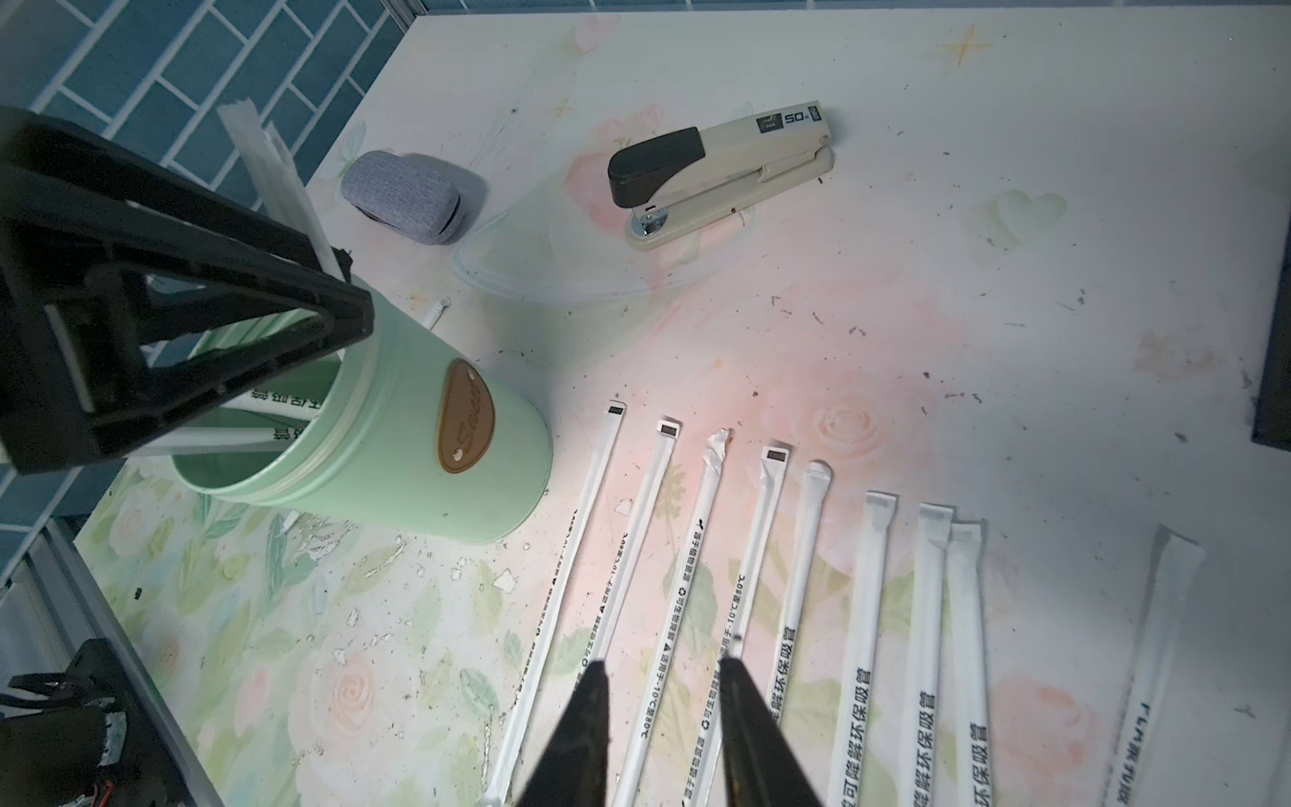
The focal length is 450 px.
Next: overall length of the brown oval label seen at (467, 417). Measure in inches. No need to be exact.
Approx. 2 in
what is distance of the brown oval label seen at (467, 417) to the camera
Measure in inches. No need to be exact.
Approx. 9 in
